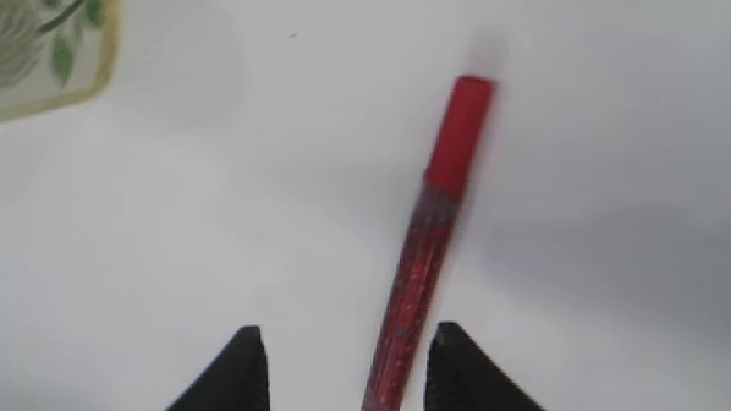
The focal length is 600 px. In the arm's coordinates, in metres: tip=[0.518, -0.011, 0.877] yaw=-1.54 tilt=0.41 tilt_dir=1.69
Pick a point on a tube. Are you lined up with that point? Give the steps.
Tube: at (427, 252)
Where the gripper would land: (435, 199)
Offset right in the picture: about -0.002 m
Offset up in the picture: about -0.018 m
Picture right, in the arm's axes = (cos(yaw), sin(yaw)) = (cos(-1.54), sin(-1.54)) = (0.031, -1.000)
Picture up, in the arm's axes = (-sin(yaw), cos(yaw)) = (1.000, 0.031)
Move = offset right * picture right + offset up * picture up = -0.002 * (0.031, -1.000) + (-0.018) * (1.000, 0.031) = (-0.018, 0.001) m
Goal = tip + move = (0.518, -0.011) + (-0.018, 0.001) = (0.500, -0.010) m
Length of the move = sqrt((-0.018)^2 + 0.001^2) = 0.018 m
Lined up (within 0.02 m)? 0.018 < 0.02, so yes
